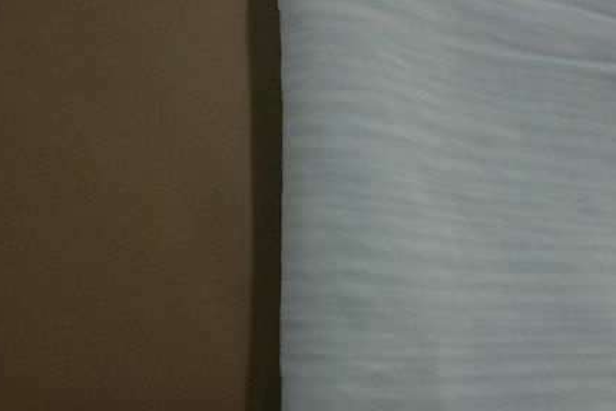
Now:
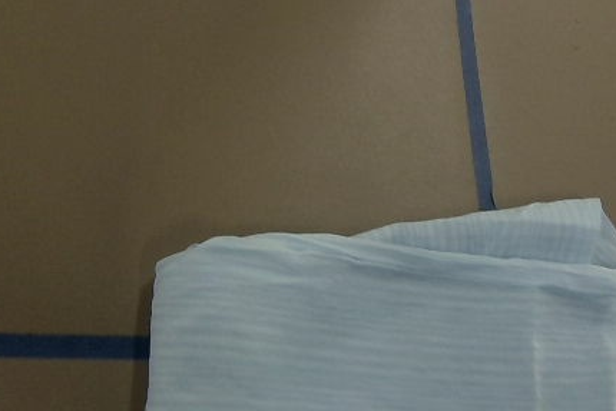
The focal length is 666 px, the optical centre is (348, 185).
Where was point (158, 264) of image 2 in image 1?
out of view
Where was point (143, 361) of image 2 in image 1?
out of view
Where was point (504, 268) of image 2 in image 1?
out of view
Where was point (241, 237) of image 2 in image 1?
out of view
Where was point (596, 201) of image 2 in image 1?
out of view
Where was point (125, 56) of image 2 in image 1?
out of view
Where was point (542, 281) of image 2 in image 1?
out of view
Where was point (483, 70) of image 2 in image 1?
out of view
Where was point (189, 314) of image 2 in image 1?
out of view
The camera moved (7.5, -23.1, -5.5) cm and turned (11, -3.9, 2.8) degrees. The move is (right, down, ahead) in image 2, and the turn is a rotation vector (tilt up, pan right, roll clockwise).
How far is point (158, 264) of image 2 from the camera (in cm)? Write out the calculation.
Match in image 1: out of view, so can't triangulate
Estimated depth ≈ 30.3 cm
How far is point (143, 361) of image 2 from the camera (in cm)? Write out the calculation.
Match in image 1: out of view, so can't triangulate
Estimated depth ≈ 28.8 cm
